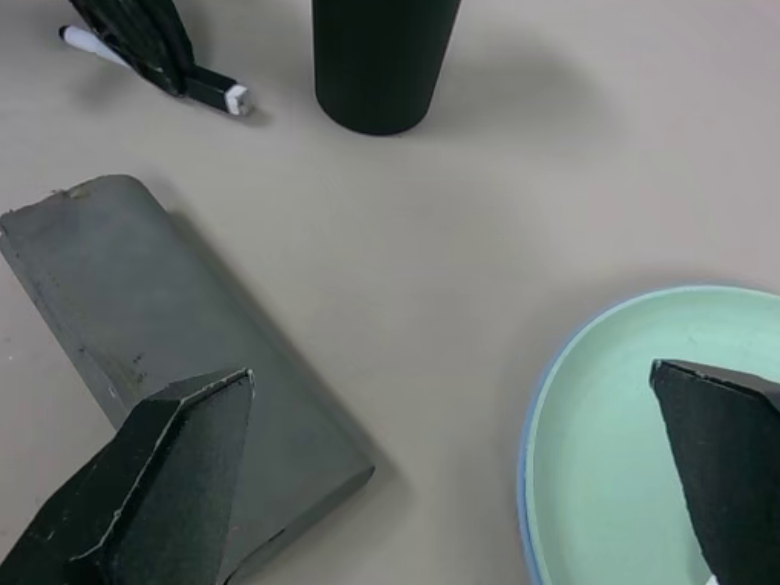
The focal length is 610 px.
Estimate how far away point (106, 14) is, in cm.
26.8
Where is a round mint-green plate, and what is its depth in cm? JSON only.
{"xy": [616, 565], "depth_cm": 20.1}
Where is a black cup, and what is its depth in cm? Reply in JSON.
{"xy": [385, 8], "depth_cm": 24.5}
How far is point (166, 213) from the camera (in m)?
0.24
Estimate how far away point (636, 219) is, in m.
0.30
